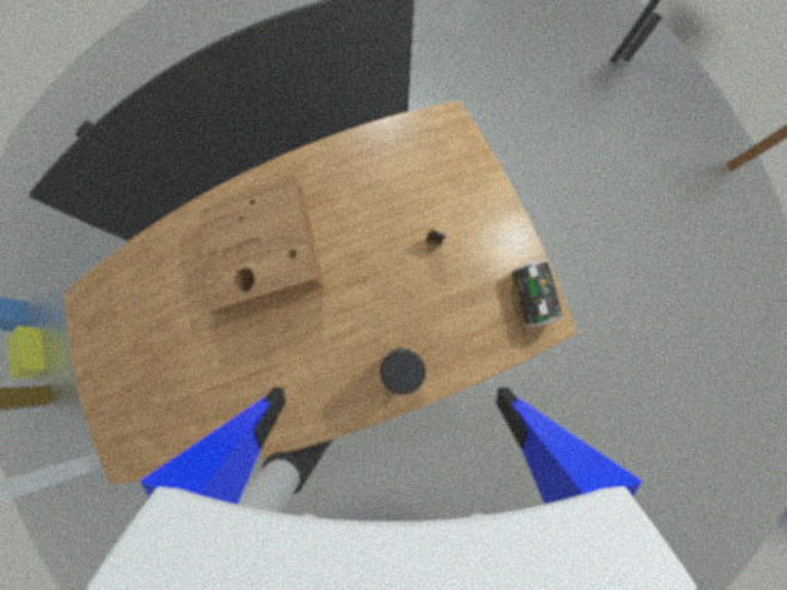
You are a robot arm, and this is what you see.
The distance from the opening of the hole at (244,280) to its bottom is 5.9 cm.
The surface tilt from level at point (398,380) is 0 deg.
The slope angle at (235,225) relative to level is 3 deg.
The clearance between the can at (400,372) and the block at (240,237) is 16.9 cm.
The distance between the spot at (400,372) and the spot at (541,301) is 27.0 cm.
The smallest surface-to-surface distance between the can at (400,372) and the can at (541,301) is 20.1 cm.
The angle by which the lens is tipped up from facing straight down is 8 deg.
